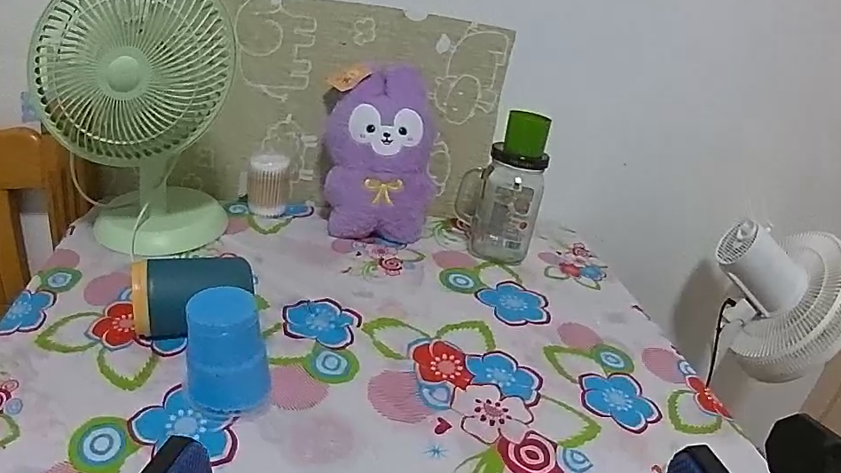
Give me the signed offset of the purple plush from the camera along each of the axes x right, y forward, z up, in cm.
(-6.8, 64.3, 18.0)
